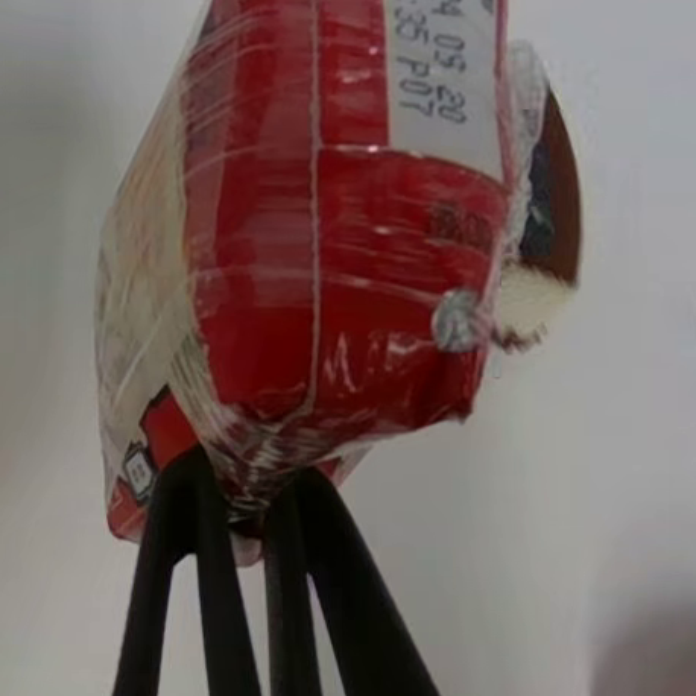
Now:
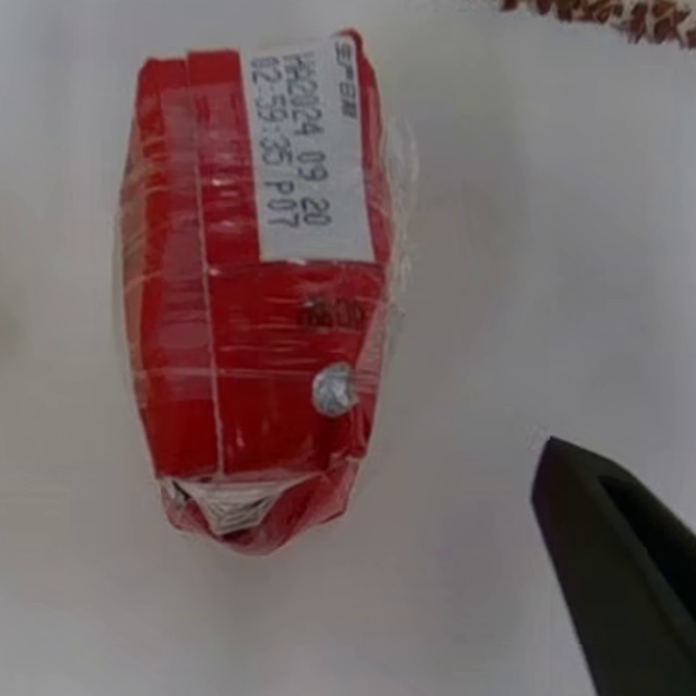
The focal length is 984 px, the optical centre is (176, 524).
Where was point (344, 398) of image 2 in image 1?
moved
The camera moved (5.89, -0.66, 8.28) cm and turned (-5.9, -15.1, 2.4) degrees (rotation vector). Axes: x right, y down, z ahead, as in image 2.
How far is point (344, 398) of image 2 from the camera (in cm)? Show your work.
Same point in image 1: it moved, so can't triangulate
Estimated depth ≈ 10.2 cm
